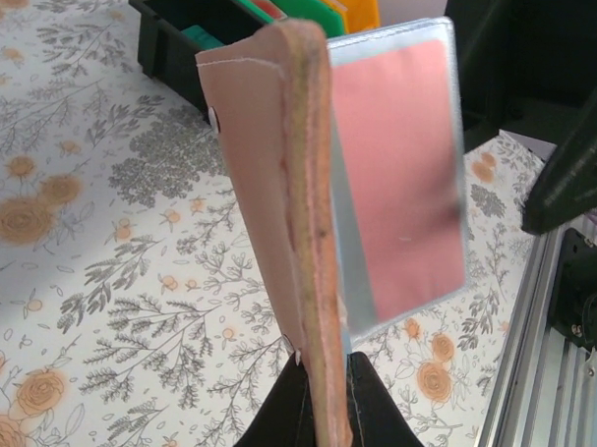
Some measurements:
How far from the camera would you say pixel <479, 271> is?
52.2 cm.
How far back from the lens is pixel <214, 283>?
39.3 cm.
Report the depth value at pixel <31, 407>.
29.8 cm.
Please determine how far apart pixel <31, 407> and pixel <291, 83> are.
33.1 cm.
